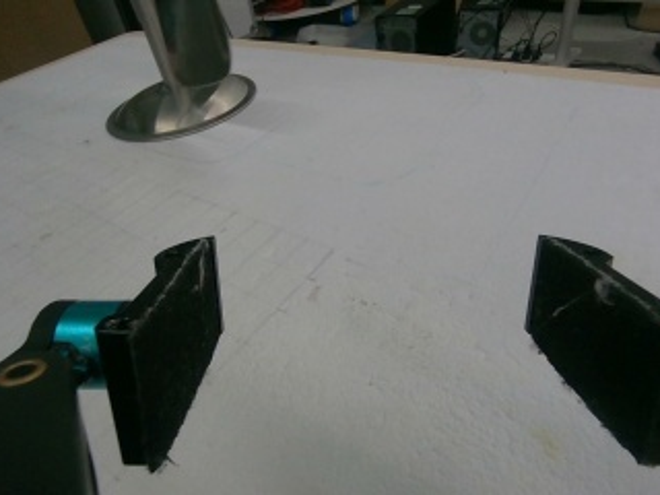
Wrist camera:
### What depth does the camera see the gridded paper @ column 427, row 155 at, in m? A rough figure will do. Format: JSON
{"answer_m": 0.31}

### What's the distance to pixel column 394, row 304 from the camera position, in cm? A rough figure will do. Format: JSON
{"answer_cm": 21}

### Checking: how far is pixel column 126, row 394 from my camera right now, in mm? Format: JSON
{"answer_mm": 67}

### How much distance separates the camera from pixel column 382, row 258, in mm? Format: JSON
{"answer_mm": 237}

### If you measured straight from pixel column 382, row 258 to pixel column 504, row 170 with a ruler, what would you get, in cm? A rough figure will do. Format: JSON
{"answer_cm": 11}

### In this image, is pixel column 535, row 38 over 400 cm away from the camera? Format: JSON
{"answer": false}

